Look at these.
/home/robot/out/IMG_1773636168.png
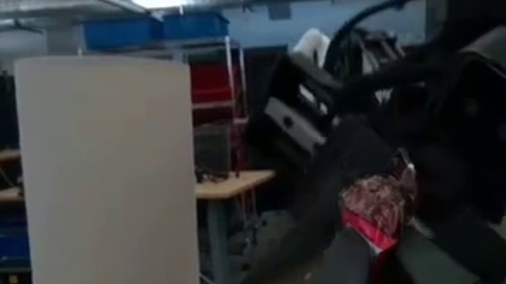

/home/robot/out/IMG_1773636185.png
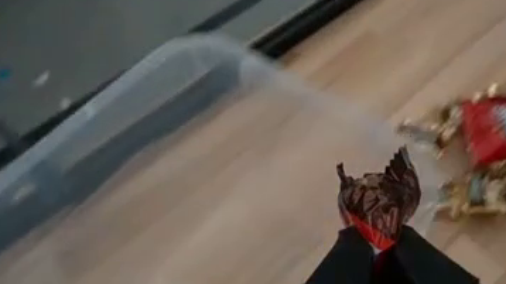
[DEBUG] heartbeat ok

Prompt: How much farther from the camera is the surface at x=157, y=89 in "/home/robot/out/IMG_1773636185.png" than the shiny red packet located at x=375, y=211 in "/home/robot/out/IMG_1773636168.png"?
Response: 19.1 cm

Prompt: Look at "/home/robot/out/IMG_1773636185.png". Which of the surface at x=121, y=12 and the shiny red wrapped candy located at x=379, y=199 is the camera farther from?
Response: the surface at x=121, y=12

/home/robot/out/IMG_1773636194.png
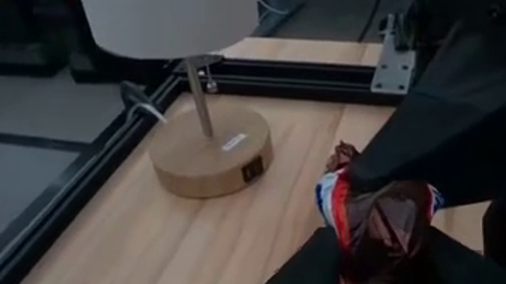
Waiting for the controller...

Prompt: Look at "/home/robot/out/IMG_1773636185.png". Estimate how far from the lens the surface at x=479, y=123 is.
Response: ~35.8 cm

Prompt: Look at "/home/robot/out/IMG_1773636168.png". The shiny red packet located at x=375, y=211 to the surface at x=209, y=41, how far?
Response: ~384.2 cm

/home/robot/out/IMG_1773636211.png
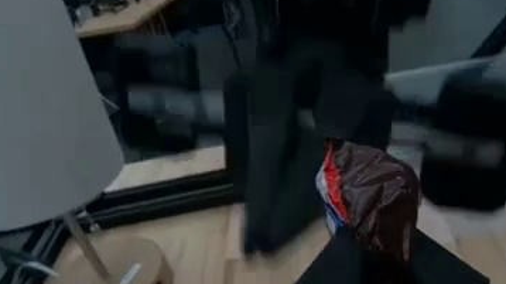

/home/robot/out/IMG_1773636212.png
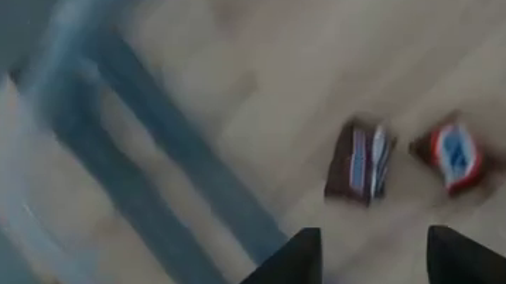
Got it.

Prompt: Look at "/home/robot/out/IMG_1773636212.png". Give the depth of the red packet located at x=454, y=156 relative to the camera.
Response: ~23.4 cm

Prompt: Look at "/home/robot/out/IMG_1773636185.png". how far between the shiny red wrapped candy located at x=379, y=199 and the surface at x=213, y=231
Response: ~29.1 cm

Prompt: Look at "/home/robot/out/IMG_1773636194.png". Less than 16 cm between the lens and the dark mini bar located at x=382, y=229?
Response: yep

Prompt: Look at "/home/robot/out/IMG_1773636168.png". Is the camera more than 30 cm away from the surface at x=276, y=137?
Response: nope

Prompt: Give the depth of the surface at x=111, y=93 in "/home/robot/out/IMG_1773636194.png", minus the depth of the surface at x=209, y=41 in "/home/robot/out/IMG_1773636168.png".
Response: -129.4 cm

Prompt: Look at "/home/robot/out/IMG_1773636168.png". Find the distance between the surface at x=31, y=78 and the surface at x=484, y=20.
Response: ~36.0 cm

